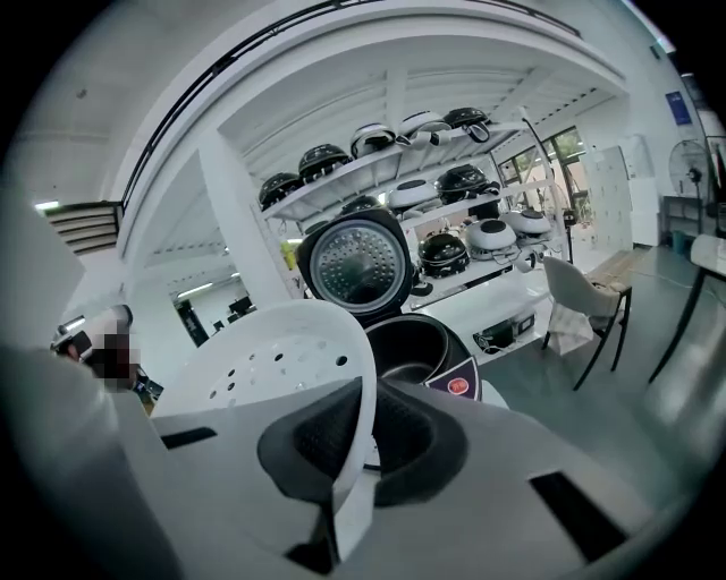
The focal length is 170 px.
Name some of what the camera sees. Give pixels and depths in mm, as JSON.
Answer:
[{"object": "dark inner pot", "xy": [411, 339], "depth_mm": 404}]

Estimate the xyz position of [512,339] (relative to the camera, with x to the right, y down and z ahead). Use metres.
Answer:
(1.318, 0.400, 1.267)

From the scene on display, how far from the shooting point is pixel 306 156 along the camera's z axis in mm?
784

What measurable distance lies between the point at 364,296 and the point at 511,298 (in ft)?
4.420

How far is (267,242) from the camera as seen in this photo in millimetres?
998

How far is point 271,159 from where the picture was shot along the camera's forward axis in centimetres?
163.0

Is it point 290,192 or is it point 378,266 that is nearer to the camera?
point 378,266

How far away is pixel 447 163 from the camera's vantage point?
124.2 centimetres

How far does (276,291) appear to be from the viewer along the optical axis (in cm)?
102.1

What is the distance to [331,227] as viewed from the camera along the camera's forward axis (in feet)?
1.231

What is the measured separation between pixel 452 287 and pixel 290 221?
4.537ft

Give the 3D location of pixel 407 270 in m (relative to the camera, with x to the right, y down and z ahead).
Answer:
(0.102, -0.064, 0.424)

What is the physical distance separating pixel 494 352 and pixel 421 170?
174.1cm

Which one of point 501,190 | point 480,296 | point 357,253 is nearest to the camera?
point 357,253

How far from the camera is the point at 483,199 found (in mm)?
801

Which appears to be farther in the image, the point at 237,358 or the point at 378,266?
the point at 378,266

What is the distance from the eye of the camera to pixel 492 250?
37.66 inches

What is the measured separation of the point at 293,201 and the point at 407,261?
2.897 ft
